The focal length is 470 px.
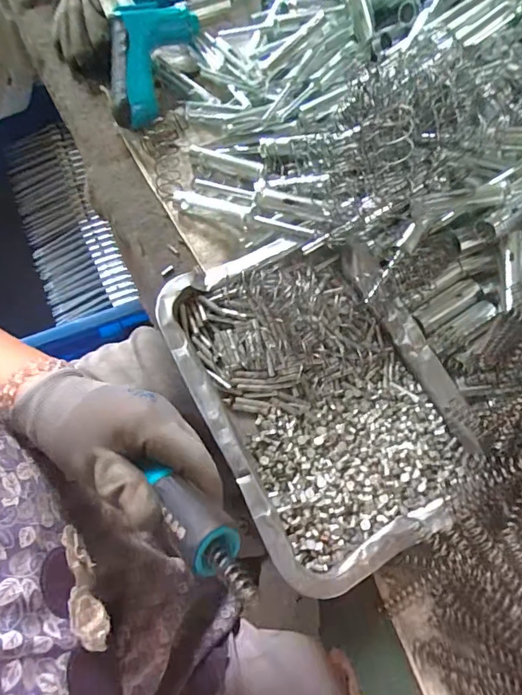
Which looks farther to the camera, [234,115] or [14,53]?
[14,53]

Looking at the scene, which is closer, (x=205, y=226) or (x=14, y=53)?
(x=205, y=226)

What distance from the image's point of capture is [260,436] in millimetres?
361

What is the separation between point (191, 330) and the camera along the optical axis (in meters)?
0.375

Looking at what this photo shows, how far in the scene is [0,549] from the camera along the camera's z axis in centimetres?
26.7

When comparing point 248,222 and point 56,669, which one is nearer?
point 56,669

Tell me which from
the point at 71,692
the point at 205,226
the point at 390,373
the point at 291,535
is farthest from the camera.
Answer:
the point at 205,226

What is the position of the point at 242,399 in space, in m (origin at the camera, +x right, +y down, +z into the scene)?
(-0.014, 0.040, 0.369)

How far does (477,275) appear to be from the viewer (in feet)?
1.373

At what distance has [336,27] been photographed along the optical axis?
48.4cm

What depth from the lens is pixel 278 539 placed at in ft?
1.028

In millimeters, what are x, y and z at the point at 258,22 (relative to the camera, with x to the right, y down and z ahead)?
(-3, -332, 486)

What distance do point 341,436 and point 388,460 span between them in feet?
0.125

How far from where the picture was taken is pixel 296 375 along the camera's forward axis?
0.377 m

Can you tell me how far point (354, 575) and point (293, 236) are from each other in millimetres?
259

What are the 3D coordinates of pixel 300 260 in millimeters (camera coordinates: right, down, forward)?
(33, -73, 400)

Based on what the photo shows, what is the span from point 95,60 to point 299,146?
219 mm

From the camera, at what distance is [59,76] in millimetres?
473

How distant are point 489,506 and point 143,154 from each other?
1.356 feet

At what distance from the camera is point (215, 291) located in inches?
15.18

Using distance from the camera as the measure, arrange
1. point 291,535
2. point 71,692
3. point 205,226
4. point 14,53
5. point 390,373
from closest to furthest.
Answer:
point 71,692
point 291,535
point 390,373
point 205,226
point 14,53

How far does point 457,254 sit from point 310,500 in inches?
9.54

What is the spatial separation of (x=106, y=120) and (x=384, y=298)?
313 millimetres
